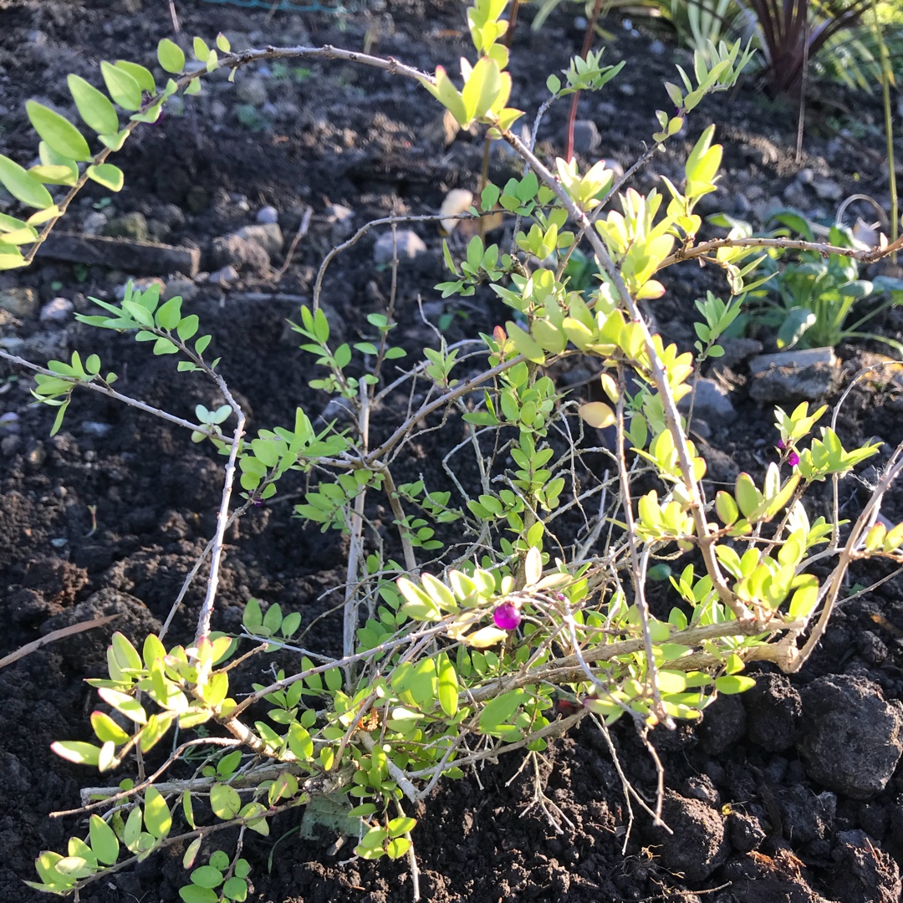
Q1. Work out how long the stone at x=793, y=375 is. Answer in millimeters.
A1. 59 mm

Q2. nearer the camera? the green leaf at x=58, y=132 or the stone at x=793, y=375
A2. the green leaf

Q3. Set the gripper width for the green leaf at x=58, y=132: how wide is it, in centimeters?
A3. 1.0 cm

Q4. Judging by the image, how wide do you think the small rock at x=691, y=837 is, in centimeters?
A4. 3.1 cm

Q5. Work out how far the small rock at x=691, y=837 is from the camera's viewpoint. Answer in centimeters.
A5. 53.6 cm

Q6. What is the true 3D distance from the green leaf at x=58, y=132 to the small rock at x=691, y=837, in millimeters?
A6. 381 mm

